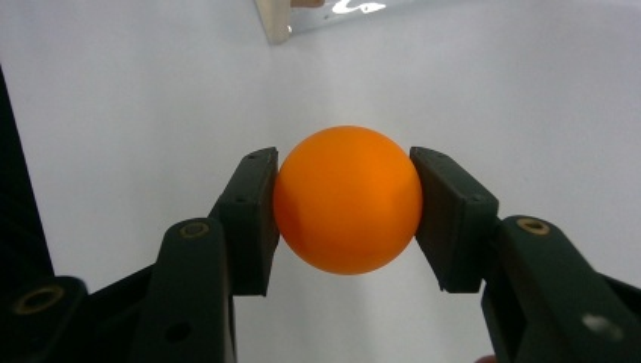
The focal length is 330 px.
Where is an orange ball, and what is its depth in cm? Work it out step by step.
Position in the image: (348, 195)
Endpoints: (347, 126), (347, 273)
Span in the image = 273 - 126 = 147 px
Physical span ≈ 4.2 cm
Depth = focal length · physical span / span in the image = 330 · 4.2 / 147 = 9.4 cm
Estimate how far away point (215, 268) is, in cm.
6.1
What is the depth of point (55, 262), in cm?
19.5
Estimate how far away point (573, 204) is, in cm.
19.1
